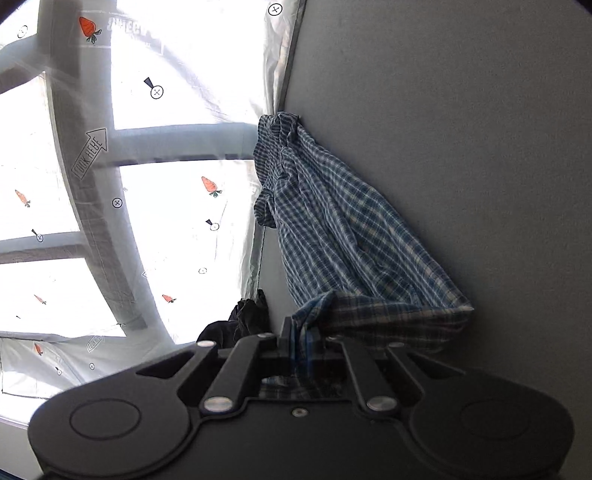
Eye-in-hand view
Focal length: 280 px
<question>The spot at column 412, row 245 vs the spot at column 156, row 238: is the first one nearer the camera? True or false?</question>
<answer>True.</answer>
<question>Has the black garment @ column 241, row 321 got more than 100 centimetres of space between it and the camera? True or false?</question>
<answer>False.</answer>
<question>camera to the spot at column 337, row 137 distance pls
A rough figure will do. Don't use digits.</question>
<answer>Thirty-three centimetres.</answer>
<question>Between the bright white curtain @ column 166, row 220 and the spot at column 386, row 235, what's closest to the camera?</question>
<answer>The spot at column 386, row 235.</answer>
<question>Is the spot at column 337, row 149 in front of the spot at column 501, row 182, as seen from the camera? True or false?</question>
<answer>False.</answer>
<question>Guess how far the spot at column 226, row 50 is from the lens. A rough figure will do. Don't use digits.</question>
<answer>Forty-five centimetres.</answer>
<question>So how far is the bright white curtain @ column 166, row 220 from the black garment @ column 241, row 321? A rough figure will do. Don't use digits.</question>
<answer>Thirty-five centimetres.</answer>
